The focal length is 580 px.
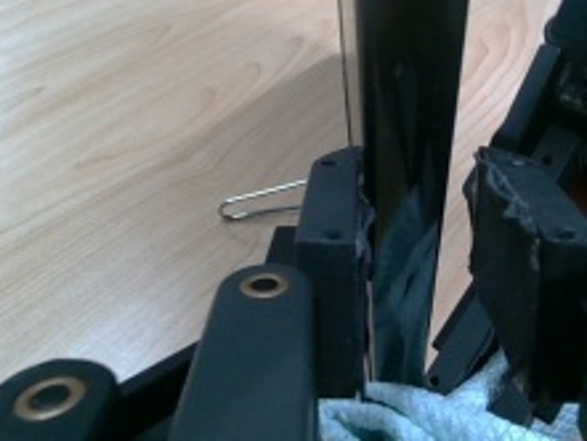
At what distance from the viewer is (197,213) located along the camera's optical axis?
0.308 meters

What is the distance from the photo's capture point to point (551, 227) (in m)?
0.075

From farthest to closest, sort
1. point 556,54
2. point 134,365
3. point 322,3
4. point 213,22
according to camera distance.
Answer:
point 322,3 > point 213,22 > point 134,365 > point 556,54

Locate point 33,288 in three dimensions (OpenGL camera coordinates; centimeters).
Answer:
(-11.2, -2.9, -26.8)

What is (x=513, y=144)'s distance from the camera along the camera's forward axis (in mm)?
162

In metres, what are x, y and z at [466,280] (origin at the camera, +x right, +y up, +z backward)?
(0.096, -0.033, -0.314)

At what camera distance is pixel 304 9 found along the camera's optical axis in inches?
17.44

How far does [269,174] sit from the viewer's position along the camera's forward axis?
1.095ft

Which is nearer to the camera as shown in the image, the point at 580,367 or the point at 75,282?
the point at 580,367

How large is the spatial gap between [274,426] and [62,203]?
268 mm

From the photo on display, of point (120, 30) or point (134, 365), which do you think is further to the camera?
point (120, 30)

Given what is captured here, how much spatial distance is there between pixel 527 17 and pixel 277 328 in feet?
1.752

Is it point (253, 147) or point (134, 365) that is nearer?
point (134, 365)

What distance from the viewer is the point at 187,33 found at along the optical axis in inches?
15.58

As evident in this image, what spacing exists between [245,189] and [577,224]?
0.257 meters

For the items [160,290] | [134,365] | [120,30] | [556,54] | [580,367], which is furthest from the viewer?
[120,30]

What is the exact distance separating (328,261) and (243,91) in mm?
309

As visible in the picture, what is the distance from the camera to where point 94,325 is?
263mm

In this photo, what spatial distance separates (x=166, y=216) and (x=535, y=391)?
0.246 metres

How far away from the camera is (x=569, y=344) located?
7.5 cm

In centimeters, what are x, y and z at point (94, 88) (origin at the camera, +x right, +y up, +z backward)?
(-11.4, 7.7, -34.7)

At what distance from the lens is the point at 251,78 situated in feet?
1.247

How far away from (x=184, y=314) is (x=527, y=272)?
0.707ft
